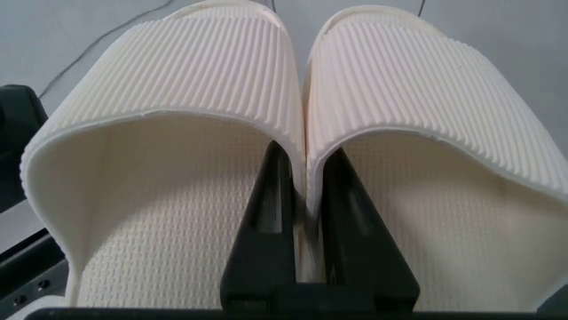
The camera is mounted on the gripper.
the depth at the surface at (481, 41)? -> 34.0 centimeters
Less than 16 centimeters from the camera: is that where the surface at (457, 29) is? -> Nope
